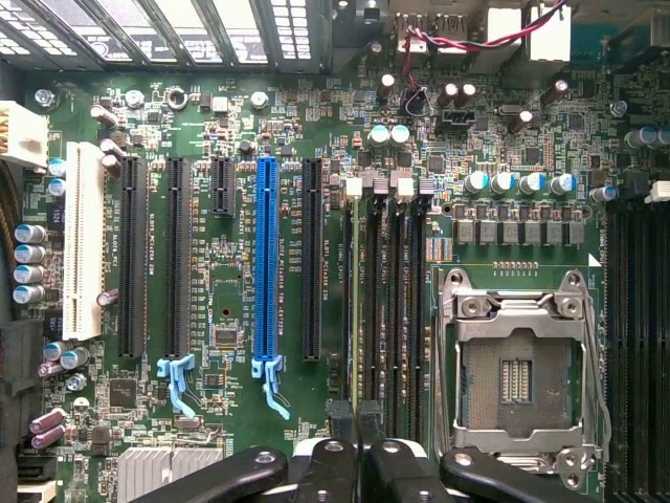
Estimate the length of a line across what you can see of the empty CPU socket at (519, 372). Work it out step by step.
True span ~ 7.5 cm
Edge pixels: (514, 291), (524, 454)
Span in pixels = sqrt((524 - 514)**2 + (454 - 291)**2) = 163 px
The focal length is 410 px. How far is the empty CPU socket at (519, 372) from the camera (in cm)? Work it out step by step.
Depth = focal length * true span / span in pixels = 410 * 7.5 / 163 = 18.9 cm
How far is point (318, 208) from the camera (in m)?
0.189
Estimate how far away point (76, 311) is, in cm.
18.0
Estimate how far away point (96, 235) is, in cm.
18.7
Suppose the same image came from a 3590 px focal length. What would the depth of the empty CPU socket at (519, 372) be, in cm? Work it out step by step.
Depth = focal length * true span / span in pixels = 3590 * 7.5 / 163 = 165.2 cm
